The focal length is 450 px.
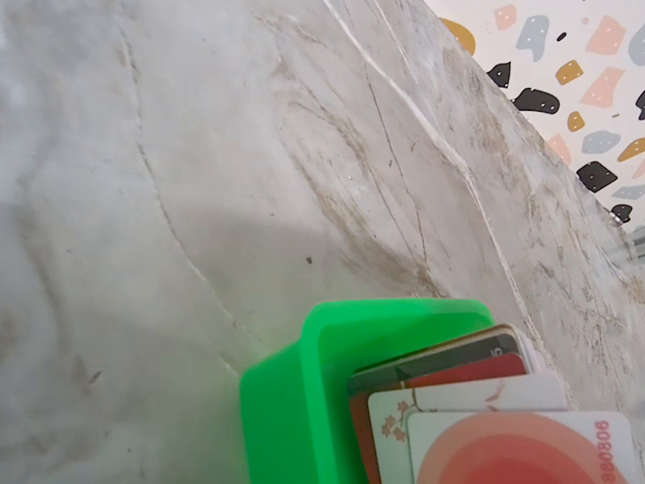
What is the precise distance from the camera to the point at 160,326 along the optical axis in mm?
123

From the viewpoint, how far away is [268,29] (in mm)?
201

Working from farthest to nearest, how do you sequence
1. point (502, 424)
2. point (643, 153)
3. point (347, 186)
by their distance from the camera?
point (643, 153), point (347, 186), point (502, 424)

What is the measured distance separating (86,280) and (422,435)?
0.302 feet

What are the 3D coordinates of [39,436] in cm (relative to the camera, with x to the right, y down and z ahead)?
(-6.1, 4.0, 9.7)

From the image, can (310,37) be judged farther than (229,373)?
Yes

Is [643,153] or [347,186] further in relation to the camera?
[643,153]

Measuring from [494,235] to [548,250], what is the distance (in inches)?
3.54

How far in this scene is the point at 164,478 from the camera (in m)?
0.109

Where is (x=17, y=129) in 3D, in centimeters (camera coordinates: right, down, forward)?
(-7.4, -2.5, 11.9)

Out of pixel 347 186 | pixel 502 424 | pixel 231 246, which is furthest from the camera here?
pixel 347 186

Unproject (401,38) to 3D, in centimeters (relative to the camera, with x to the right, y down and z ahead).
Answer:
(4.7, -11.0, 28.4)

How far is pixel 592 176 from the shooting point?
51.9 cm

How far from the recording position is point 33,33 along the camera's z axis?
0.431ft

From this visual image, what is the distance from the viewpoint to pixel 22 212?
4.42 inches

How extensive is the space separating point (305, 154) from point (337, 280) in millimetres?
50

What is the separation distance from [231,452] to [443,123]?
22.8 cm

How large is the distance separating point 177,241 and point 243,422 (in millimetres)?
53

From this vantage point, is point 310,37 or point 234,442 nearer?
point 234,442

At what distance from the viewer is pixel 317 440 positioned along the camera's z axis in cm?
9.4

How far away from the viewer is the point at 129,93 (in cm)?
14.5

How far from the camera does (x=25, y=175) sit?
0.381ft

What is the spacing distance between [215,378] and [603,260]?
45.5 centimetres
